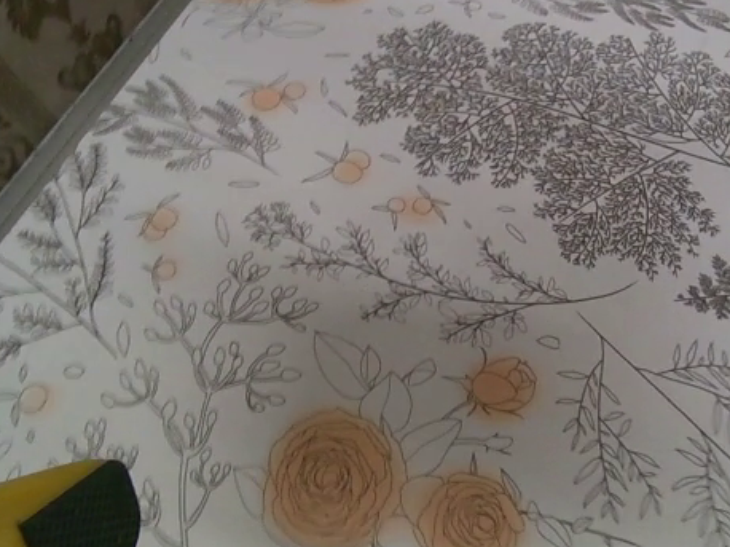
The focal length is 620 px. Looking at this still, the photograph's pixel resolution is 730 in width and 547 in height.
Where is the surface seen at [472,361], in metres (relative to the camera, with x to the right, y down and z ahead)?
(0.033, 0.027, 0.190)

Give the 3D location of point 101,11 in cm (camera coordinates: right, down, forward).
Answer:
(-12.8, -12.8, 31.1)

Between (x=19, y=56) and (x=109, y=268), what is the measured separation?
0.411ft

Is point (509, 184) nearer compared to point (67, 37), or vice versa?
point (509, 184)

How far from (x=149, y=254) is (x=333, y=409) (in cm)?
8.6

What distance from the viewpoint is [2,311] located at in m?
0.219

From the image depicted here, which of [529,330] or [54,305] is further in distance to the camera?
[54,305]

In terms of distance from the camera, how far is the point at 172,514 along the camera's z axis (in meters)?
0.183

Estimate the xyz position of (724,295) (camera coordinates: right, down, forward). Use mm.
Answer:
(114, 7, 187)

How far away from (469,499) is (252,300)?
0.092m

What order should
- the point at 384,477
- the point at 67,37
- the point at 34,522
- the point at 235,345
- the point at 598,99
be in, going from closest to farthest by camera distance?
1. the point at 34,522
2. the point at 384,477
3. the point at 235,345
4. the point at 598,99
5. the point at 67,37

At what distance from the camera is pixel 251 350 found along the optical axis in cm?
20.1

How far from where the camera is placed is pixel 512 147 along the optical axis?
220 mm

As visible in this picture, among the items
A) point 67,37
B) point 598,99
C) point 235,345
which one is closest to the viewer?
point 235,345

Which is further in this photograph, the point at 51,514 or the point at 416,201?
the point at 416,201

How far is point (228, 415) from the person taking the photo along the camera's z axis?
0.193 metres

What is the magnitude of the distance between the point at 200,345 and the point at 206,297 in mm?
16

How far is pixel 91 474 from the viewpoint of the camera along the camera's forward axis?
8.9 centimetres

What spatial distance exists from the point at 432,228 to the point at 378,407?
0.063m

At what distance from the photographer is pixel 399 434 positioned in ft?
0.602

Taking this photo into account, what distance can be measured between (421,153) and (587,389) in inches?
3.95

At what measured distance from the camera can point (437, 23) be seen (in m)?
0.249

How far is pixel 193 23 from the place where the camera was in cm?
26.4
